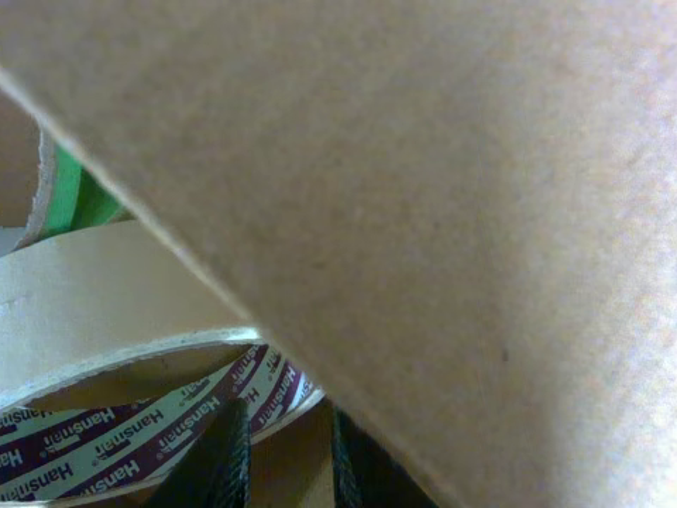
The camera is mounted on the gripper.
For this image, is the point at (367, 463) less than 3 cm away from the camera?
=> No
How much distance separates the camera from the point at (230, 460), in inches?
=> About 2.7 in
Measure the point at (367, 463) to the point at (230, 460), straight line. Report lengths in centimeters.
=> About 2.1 cm
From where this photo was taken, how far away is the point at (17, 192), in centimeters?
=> About 12.2 cm
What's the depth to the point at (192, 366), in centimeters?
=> About 14.3 cm
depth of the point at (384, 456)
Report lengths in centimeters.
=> About 6.9 cm
